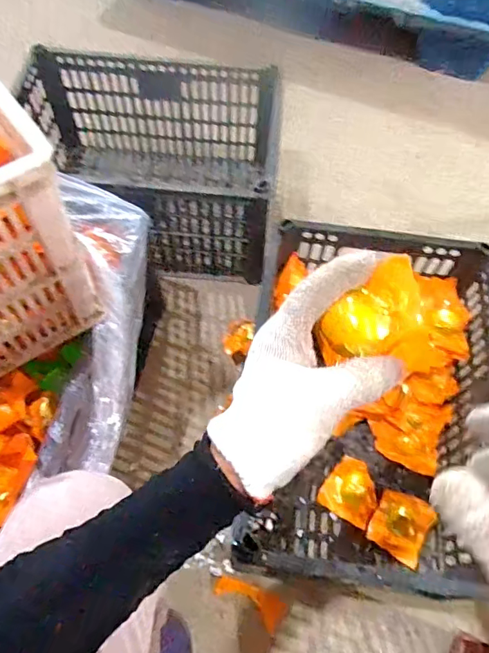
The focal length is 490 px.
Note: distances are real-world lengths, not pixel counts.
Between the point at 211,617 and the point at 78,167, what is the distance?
0.873 meters

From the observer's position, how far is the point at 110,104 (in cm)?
94.6

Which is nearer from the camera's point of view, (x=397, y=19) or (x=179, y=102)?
(x=179, y=102)

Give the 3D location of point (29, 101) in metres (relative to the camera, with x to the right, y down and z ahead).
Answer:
(-0.376, -0.394, 0.863)

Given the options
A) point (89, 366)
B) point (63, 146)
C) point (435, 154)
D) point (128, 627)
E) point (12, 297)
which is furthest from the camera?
point (435, 154)

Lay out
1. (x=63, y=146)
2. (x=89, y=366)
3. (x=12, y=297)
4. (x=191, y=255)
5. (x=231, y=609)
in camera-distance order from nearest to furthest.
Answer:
(x=12, y=297), (x=89, y=366), (x=231, y=609), (x=191, y=255), (x=63, y=146)

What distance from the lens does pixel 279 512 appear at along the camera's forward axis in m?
0.709

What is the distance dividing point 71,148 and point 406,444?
84.9cm

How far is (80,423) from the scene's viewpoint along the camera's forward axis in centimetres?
58.2

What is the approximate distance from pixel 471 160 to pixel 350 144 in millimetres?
272

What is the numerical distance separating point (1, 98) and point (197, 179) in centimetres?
66.4

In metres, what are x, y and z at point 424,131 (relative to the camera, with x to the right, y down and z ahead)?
(0.412, -0.447, 1.127)

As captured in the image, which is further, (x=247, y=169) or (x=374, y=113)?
(x=374, y=113)

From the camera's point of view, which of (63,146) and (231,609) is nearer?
(231,609)

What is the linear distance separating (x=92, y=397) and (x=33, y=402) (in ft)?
0.214

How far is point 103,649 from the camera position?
0.336m

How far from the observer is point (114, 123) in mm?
987

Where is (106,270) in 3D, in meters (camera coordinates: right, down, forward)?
(-0.174, -0.071, 0.621)

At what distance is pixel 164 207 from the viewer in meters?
0.790

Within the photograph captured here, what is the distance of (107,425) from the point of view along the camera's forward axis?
57.5cm

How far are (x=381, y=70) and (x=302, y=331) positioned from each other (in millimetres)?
1129

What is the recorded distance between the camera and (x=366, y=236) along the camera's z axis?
70.5cm

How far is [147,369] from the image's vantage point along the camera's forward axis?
2.750 feet
